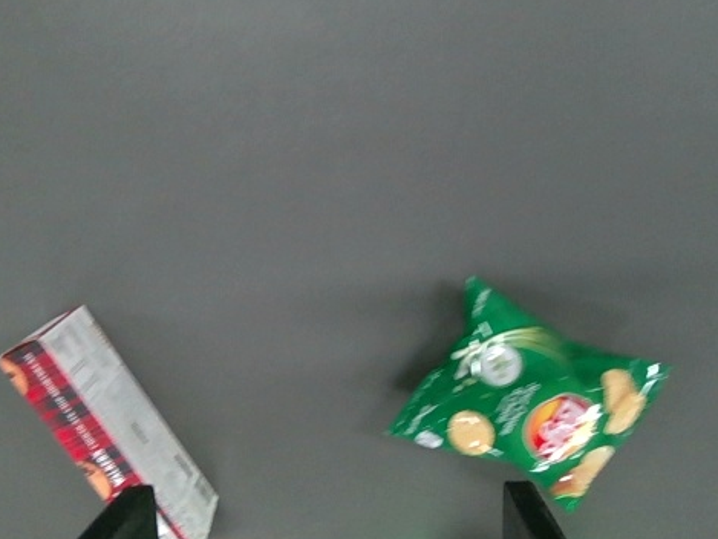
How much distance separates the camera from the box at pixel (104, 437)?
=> 19.7 inches.
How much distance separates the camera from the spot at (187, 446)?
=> 23.3 inches.
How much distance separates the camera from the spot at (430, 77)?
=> 19.6 inches.
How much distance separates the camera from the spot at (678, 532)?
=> 24.3 inches.
